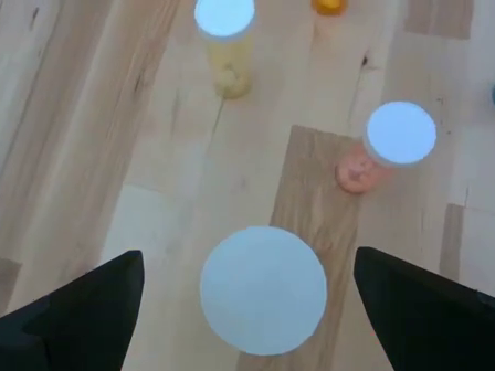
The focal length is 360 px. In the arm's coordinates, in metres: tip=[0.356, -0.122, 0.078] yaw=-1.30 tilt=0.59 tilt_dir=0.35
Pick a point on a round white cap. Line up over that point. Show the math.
Round white cap: pixel (263, 279)
Going straight down, the gripper lands at: (245, 268)
Error right in the image ≈ 0.006 m
Error up in the image ≈ -0.004 m
Image right, in the arm's axes = (cos(yaw), sin(yaw)) = (cos(-1.30), sin(-1.30)) = (0.267, -0.964)
Image up, in the arm's axes = (-sin(yaw), cos(yaw)) = (0.964, 0.267)
Move = error right · image right + error up · image up = 0.006 · (0.267, -0.964) + (-0.004) · (0.964, 0.267) = (-0.002, -0.007) m
Target = tip + move = (0.356, -0.122) + (-0.002, -0.007) = (0.354, -0.129) m
Distance to move = √((-0.002)² + (-0.007)²) = 0.007 m
Lined up before moving (within 0.02 m)? 0.007 < 0.02, so yes
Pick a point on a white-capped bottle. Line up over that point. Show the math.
White-capped bottle: pixel (231, 77)
Going straight down, the gripper lands at: (245, 268)
Error right in the image ≈ -0.004 m
Error up in the image ≈ 0.104 m
Image right, in the arm's axes = (cos(yaw), sin(yaw)) = (cos(-1.30), sin(-1.30)) = (0.267, -0.964)
Image up, in the arm's axes = (-sin(yaw), cos(yaw)) = (0.964, 0.267)
Move = error right · image right + error up · image up = -0.004 · (0.267, -0.964) + 0.104 · (0.964, 0.267) = (0.099, 0.032) m
Target = tip + move = (0.356, -0.122) + (0.099, 0.032) = (0.455, -0.090) m
Distance to move = √(0.099² + 0.032²) = 0.104 m
Lined up before moving (within 0.02 m)? 0.104 ≥ 0.02, so no
